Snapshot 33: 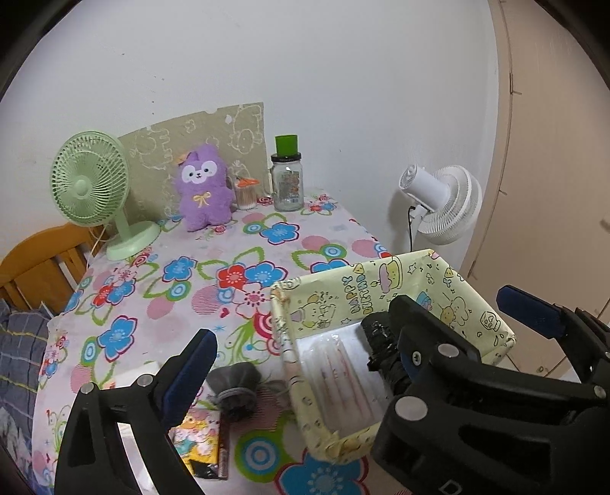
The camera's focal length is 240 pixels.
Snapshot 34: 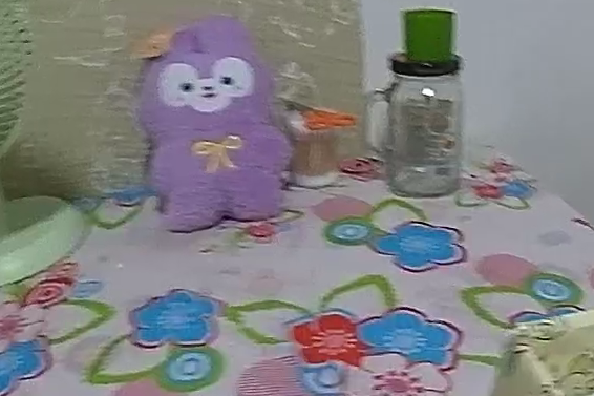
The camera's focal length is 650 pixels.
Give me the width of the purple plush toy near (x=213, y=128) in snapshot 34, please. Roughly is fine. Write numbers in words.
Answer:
fourteen centimetres
